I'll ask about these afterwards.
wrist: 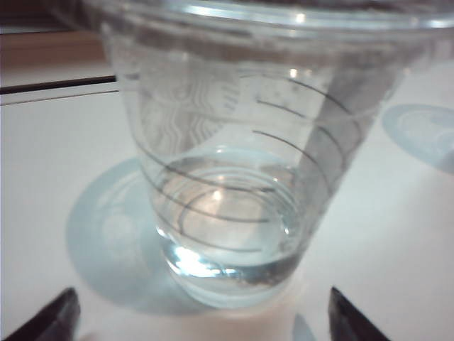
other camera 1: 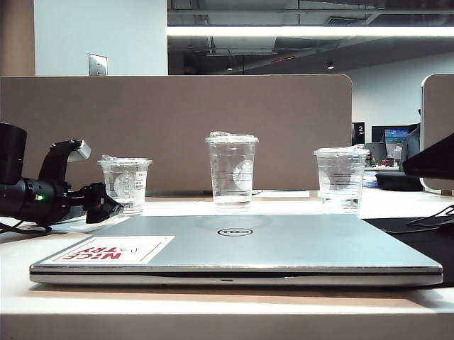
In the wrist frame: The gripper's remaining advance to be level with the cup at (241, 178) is 9.8 centimetres.
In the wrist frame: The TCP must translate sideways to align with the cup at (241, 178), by 1.3 centimetres to the right.
